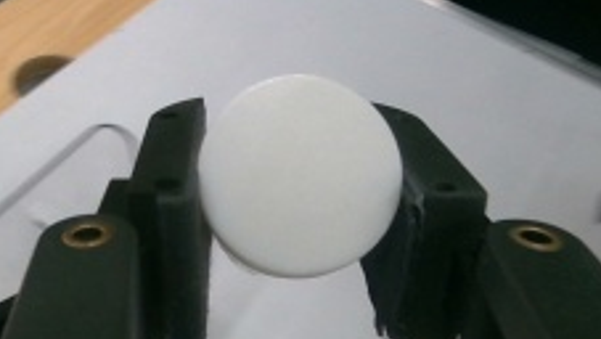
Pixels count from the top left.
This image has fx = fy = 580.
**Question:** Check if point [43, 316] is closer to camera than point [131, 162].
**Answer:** Yep

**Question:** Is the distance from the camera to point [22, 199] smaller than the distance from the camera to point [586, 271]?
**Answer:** Nope

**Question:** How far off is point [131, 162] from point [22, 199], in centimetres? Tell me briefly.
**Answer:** 6.5 cm or so.

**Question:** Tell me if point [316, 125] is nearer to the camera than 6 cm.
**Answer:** Nope

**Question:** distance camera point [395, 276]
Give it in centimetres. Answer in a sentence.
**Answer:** The camera is 9.6 cm from point [395, 276].

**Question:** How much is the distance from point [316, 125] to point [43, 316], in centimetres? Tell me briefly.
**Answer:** Best guess: 5.3 cm.

